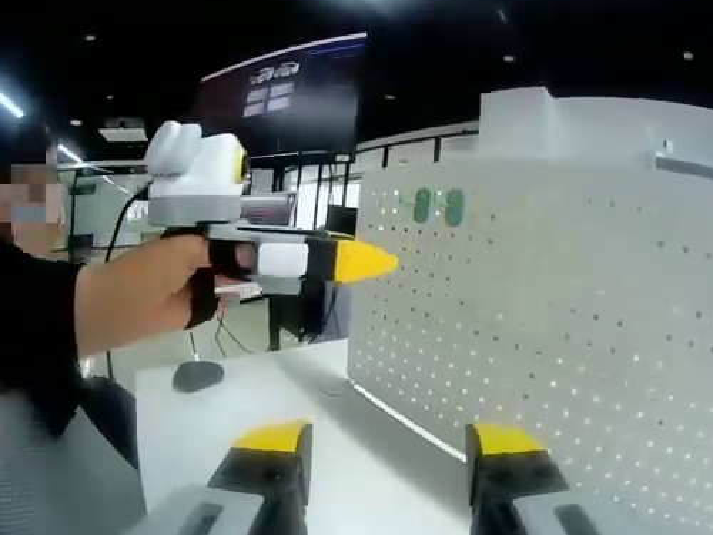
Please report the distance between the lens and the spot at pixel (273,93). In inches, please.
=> About 26.6 inches
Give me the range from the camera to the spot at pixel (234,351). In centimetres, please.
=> About 224.0 centimetres
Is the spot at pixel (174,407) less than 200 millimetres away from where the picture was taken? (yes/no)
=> No
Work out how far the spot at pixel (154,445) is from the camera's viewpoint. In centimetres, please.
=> About 28.0 centimetres
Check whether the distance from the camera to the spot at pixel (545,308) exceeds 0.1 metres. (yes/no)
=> Yes
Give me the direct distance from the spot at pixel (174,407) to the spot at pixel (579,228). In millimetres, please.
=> About 575 millimetres
